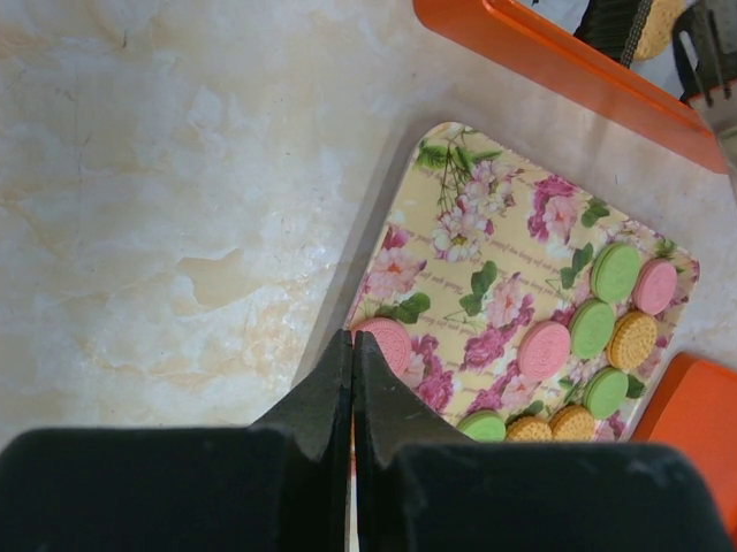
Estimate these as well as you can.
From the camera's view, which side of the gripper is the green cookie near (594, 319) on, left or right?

Right.

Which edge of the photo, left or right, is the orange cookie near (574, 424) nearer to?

Right.

